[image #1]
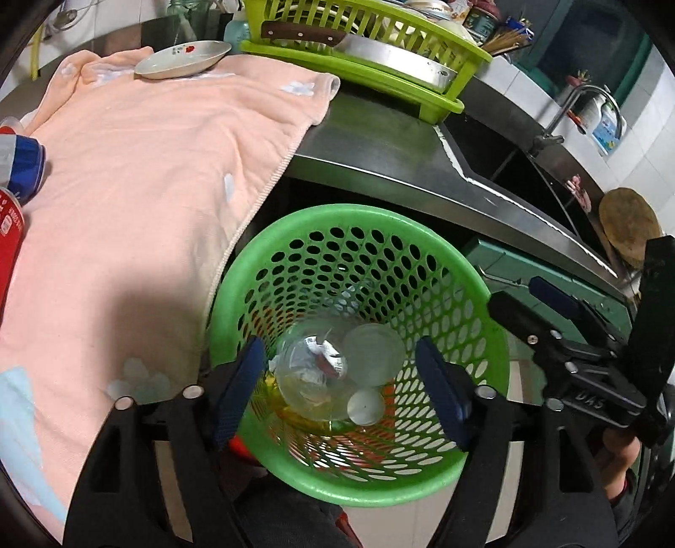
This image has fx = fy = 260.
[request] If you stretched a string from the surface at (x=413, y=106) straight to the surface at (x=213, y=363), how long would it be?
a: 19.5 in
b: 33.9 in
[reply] a: 19.5 in
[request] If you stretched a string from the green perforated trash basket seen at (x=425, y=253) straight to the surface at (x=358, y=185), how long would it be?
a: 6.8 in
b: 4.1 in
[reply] b: 4.1 in
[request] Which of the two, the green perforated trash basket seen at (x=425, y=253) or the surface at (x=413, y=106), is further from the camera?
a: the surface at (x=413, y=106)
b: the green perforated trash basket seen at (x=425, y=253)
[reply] a: the surface at (x=413, y=106)
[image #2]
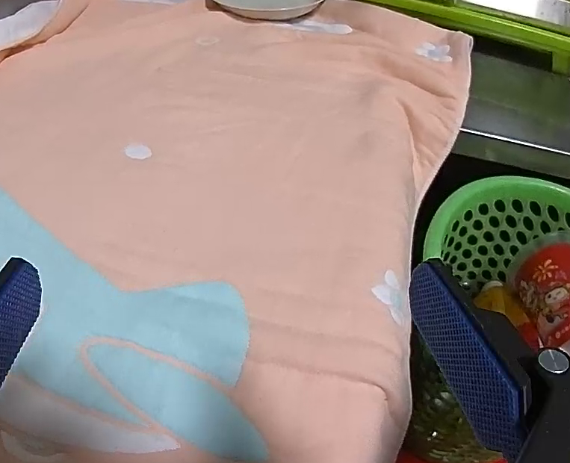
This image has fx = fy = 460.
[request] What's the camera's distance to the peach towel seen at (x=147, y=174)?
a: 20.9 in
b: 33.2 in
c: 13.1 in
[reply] c: 13.1 in
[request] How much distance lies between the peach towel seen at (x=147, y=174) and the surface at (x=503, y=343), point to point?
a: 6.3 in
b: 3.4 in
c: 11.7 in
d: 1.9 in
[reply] c: 11.7 in
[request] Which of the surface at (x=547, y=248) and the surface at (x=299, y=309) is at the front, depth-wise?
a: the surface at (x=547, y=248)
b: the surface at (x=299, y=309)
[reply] b: the surface at (x=299, y=309)
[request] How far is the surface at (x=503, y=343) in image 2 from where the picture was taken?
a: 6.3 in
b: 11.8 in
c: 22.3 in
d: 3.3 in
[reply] d: 3.3 in
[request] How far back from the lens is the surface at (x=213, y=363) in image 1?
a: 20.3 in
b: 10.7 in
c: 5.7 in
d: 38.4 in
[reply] c: 5.7 in
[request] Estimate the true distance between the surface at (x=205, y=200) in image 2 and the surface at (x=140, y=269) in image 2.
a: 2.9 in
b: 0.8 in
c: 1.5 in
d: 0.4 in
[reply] a: 2.9 in
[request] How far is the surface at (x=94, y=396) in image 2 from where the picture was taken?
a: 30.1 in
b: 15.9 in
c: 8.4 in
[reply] c: 8.4 in
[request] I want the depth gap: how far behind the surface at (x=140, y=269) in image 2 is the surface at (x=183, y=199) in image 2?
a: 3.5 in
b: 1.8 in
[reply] b: 1.8 in
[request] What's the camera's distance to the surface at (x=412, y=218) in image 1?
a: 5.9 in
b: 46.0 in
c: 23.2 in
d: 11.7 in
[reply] d: 11.7 in
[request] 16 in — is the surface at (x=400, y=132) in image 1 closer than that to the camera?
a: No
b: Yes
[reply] b: Yes
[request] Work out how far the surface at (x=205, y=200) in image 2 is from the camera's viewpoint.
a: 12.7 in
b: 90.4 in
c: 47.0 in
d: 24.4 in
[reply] a: 12.7 in
